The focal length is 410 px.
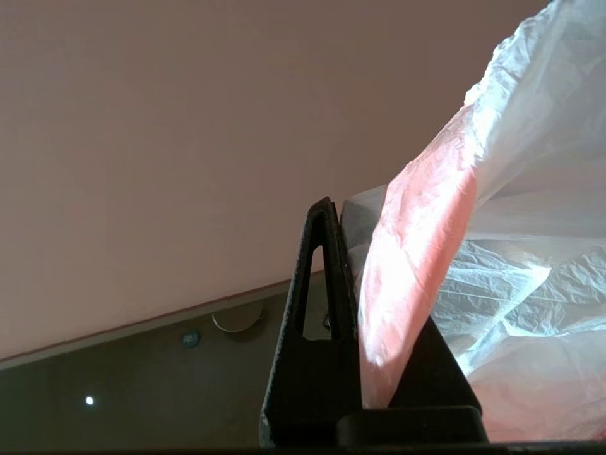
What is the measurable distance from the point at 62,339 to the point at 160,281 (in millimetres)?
208

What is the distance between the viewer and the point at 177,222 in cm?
67.1

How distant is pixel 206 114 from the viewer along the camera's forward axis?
611 millimetres

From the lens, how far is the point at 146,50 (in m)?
0.567

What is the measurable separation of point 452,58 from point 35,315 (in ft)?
2.653

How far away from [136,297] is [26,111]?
33.2cm

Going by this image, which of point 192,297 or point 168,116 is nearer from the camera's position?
point 168,116

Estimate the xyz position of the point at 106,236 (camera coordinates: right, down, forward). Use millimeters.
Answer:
(-318, 15, 663)

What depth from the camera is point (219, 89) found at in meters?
0.600

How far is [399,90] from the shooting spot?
63.7 cm

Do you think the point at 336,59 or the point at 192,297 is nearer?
the point at 336,59

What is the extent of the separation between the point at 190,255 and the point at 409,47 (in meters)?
0.485

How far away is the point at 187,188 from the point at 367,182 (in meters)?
0.295

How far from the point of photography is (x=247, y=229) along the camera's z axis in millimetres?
694

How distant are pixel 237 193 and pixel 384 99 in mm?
279

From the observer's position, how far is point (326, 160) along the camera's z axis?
2.185ft

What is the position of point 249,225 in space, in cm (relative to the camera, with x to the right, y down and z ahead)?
(-9.1, -0.4, 69.1)

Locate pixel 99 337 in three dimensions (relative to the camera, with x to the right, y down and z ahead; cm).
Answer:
(-36.4, 19.7, 72.9)

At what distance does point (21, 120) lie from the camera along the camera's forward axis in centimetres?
57.9

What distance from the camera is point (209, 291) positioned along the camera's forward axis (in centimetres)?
72.9

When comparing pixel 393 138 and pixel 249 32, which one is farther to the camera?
pixel 393 138
